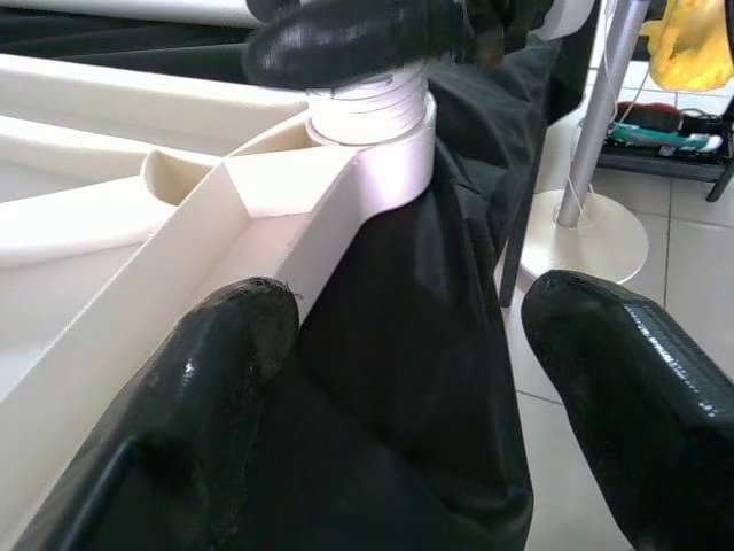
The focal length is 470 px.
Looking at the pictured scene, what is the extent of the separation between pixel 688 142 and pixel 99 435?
4.221 ft

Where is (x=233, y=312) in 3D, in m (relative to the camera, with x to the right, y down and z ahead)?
(-0.023, 0.006, 0.078)

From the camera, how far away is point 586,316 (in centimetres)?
7.9

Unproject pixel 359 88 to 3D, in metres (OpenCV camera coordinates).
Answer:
(-0.004, -0.065, 0.162)

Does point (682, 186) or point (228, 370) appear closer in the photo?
point (228, 370)

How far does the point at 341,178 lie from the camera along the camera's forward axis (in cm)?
17.5

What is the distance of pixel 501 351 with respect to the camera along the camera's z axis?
0.197 m

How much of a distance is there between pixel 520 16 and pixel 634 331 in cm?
13.6

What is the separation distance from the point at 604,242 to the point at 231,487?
3.401 ft

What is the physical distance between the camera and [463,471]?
0.537ft

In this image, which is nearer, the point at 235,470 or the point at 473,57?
the point at 235,470

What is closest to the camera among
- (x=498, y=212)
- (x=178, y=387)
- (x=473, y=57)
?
(x=178, y=387)

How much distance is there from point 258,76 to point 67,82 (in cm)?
15.6

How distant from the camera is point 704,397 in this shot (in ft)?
0.193

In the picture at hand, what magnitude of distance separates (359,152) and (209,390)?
0.135 meters

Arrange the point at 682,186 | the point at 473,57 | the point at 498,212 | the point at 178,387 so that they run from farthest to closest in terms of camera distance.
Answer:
the point at 682,186, the point at 498,212, the point at 473,57, the point at 178,387

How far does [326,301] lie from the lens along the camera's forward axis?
181 mm

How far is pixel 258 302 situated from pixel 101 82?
0.209 m

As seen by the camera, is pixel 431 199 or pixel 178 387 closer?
pixel 178 387

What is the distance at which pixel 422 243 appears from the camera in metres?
0.198

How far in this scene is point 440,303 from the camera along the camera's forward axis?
18.5cm

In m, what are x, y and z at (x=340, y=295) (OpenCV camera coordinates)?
(-0.013, 0.008, 0.183)

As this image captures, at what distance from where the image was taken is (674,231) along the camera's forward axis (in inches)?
40.28
